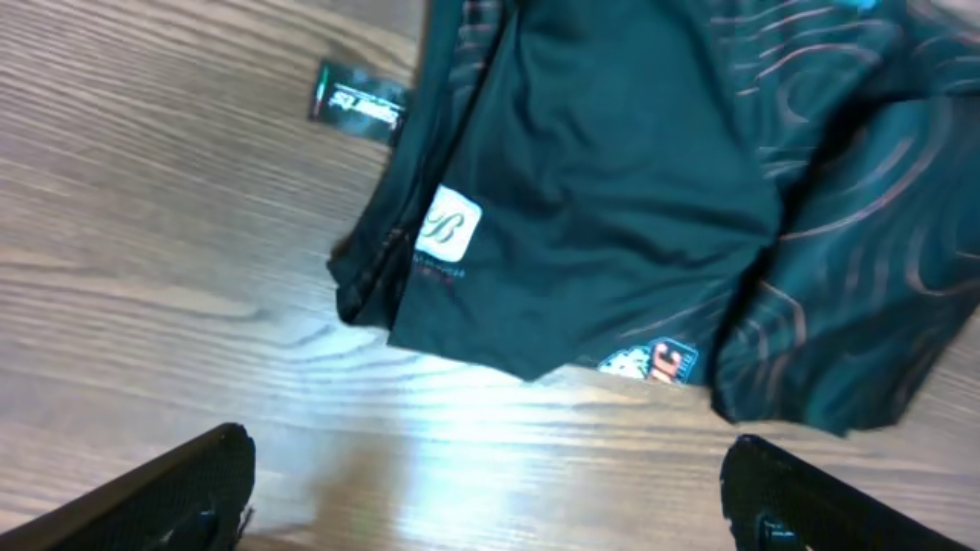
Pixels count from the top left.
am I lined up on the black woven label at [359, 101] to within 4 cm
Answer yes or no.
no
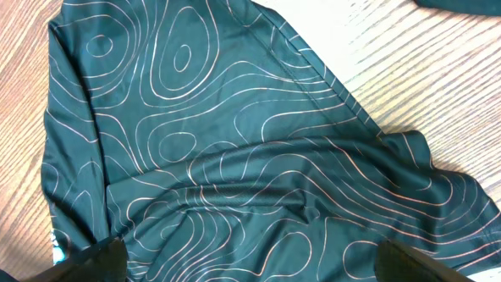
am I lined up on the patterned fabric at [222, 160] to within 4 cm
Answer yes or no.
no
